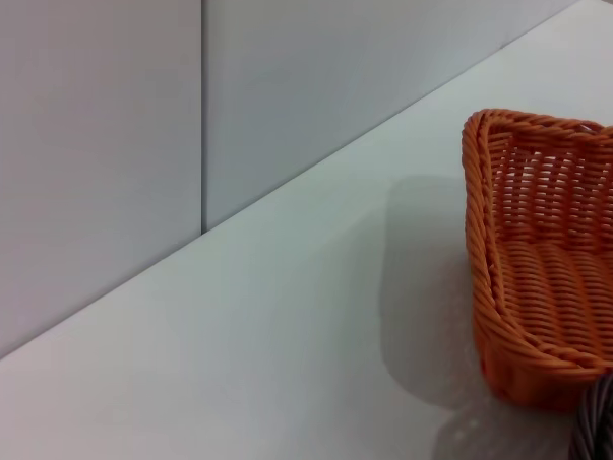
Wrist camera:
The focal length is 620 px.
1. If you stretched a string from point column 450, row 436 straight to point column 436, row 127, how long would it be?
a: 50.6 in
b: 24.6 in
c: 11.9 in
c
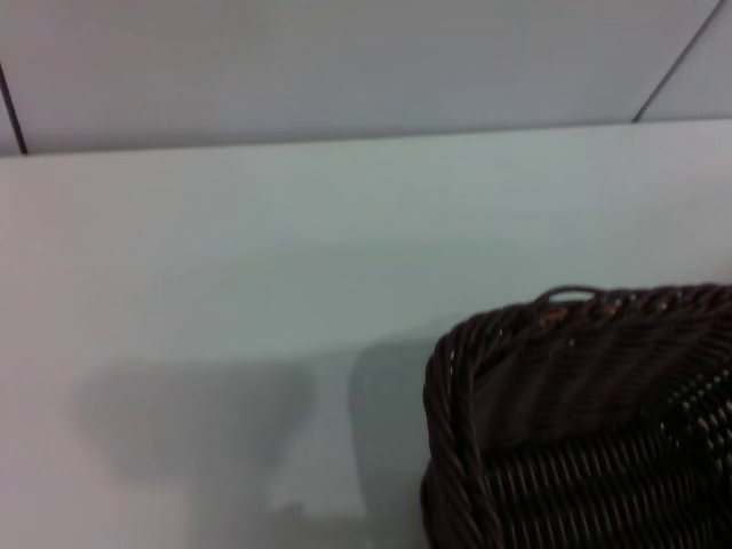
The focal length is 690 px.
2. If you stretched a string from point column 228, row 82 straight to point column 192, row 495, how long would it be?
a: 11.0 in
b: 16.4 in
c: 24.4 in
a
